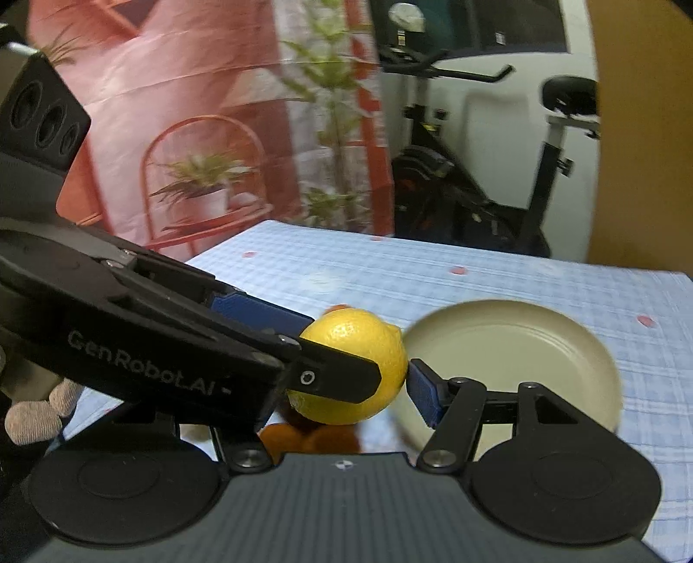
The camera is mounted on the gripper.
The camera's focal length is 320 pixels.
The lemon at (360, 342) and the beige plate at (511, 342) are 0.211 m apart.
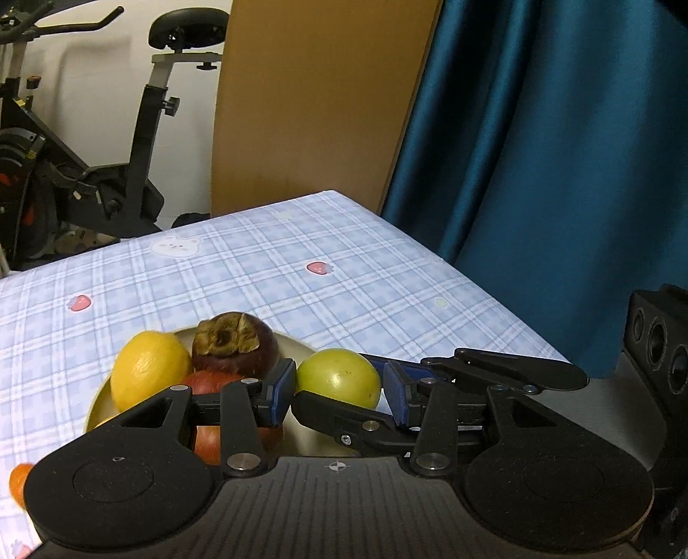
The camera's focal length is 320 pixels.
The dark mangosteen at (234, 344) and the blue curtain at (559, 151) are 0.427 m apart.
